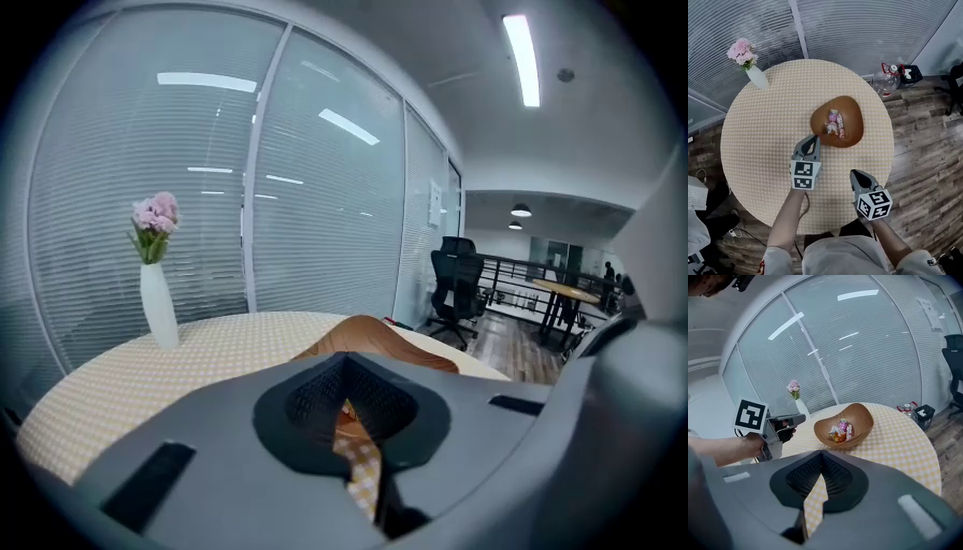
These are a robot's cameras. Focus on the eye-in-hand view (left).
What distance is pixel x=229, y=275 from the camera at (cm)?
=> Approximately 56.7 centimeters
what depth is the bowl at pixel x=365, y=336 at
(in cm)
=> Approximately 33.3 centimeters
Depth reading at pixel x=248, y=167 (cm)?
=> Approximately 51.1 centimeters
